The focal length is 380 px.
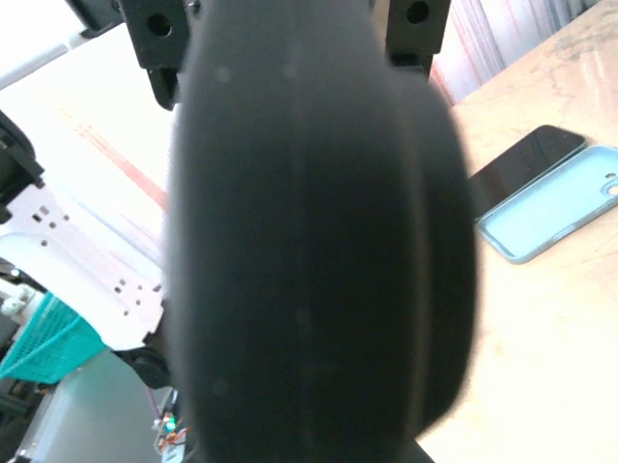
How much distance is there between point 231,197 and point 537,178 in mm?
451

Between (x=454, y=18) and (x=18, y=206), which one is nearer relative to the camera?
(x=18, y=206)

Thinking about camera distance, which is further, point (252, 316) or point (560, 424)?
point (560, 424)

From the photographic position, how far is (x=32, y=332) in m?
0.90

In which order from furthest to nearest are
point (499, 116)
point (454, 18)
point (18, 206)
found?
point (454, 18) > point (499, 116) > point (18, 206)

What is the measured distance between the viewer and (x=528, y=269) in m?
0.36

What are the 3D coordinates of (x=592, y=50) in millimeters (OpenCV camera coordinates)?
(389, -243, 514)

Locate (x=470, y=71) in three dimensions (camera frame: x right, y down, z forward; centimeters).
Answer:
(29.0, -27.8, 66.7)

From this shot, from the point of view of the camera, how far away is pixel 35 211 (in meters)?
0.35

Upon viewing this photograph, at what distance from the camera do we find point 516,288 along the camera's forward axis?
0.35 metres

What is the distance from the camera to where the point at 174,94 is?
14.1 centimetres

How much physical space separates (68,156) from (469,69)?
71.7 centimetres

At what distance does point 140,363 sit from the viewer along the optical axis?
1.419ft

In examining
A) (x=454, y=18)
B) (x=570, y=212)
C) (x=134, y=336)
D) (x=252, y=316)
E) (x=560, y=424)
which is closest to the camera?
(x=252, y=316)

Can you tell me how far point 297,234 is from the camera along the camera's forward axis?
0.160 ft

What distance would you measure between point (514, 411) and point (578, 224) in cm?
18.4

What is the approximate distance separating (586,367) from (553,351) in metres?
0.02

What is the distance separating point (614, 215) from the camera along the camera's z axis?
34.3cm

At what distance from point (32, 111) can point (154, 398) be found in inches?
19.67

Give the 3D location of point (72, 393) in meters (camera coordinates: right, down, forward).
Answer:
(-0.488, 0.343, 0.787)

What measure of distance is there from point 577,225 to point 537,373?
0.15 metres

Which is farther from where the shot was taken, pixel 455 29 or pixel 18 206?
pixel 455 29

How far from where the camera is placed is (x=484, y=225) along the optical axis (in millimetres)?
419
